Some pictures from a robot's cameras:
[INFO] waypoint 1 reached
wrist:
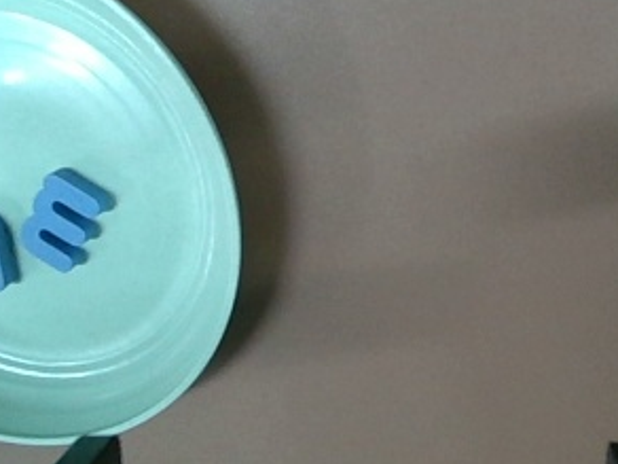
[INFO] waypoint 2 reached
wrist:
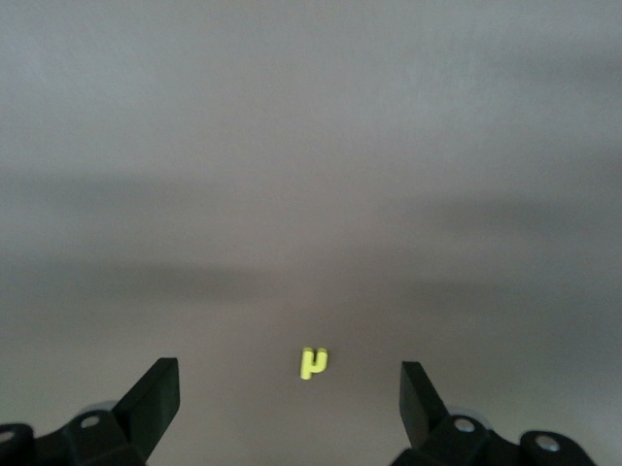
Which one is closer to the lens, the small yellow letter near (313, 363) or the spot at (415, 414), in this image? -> the spot at (415, 414)
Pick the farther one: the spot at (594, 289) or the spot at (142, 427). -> the spot at (594, 289)
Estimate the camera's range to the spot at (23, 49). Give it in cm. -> 30.1 cm
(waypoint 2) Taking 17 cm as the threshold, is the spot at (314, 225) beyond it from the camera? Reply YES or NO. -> YES
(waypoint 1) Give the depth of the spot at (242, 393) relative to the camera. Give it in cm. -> 35.1 cm
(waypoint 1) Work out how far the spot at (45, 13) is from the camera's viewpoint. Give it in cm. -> 30.0 cm
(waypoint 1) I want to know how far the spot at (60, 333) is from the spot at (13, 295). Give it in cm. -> 2.4 cm
